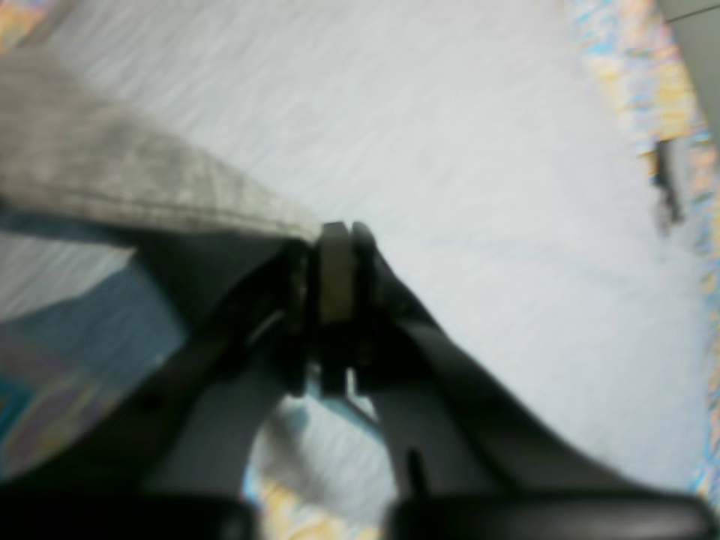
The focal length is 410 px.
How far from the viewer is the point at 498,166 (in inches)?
11.27

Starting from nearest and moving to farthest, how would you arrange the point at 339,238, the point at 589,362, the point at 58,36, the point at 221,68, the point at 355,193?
the point at 339,238
the point at 58,36
the point at 221,68
the point at 355,193
the point at 589,362

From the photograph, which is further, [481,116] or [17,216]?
[481,116]

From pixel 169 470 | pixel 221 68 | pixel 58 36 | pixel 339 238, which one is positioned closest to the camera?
pixel 169 470

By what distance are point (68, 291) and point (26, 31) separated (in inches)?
3.51

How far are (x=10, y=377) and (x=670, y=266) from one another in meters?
0.57

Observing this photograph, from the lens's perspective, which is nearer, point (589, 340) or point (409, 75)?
point (409, 75)

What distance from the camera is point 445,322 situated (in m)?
0.25

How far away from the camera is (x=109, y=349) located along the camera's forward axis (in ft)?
0.46

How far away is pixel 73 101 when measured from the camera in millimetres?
131

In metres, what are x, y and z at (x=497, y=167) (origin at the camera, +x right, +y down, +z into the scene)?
(0.093, -0.070, 0.286)

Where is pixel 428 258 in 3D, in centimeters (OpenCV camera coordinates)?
(3.9, -0.7, 24.1)

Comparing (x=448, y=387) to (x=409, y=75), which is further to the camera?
(x=409, y=75)

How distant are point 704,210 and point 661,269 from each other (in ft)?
0.58

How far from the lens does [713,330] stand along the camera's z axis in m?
0.56

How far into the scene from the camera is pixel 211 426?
6.7 centimetres

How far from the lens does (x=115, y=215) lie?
5.30 inches

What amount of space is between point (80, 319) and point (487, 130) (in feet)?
0.85

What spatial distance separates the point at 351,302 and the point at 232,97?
12.5cm

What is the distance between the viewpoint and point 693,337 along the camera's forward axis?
511 mm

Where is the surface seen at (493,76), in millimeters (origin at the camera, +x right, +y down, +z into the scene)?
(92, -134, 289)

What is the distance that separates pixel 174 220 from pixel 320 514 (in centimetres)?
14.9

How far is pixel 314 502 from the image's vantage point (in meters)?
0.19
